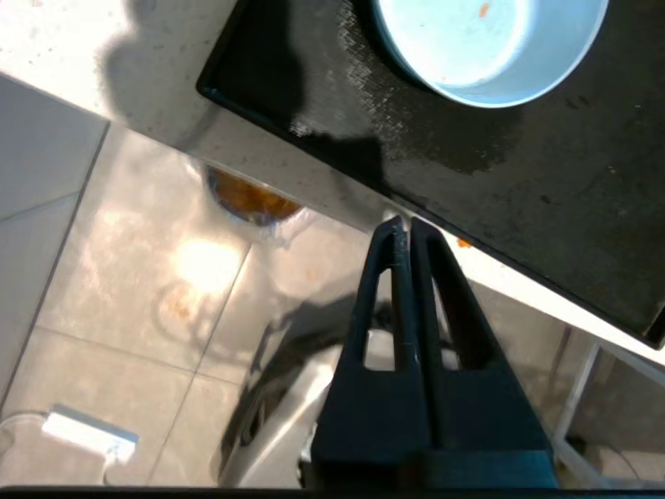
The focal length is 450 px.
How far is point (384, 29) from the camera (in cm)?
21.2
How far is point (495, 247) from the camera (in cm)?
29.4
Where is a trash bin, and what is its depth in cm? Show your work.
Position in the image: (249, 201)
Edge pixels: (210, 192), (299, 233)
Apparent span = √((299 − 210)² + (233 − 192)²) = 98 px
Real span ≈ 17.3 cm
Distance from the camera = focal length × real span / apparent span = 450 × 17.3 / 98 = 79.4 cm
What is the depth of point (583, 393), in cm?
139.2
